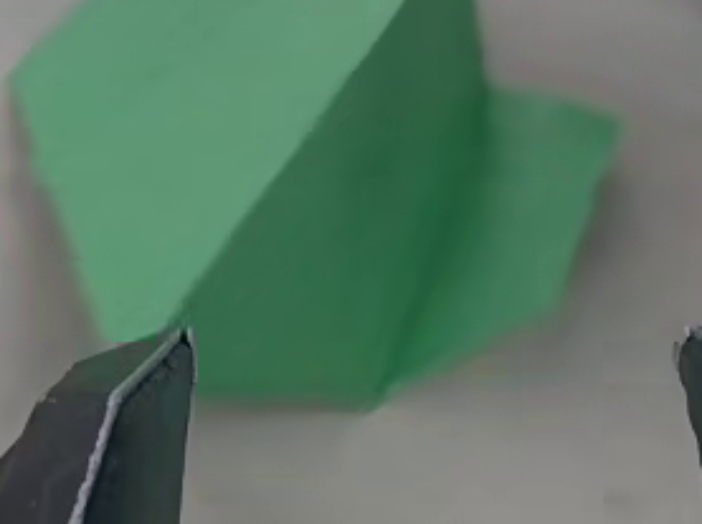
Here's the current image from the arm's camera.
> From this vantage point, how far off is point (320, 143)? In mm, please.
174mm
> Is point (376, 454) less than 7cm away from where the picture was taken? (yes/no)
no
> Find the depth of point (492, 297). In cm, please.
20.0cm
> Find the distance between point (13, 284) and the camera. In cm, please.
18.0cm
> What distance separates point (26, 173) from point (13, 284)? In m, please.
0.029m
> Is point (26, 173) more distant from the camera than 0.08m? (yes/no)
yes
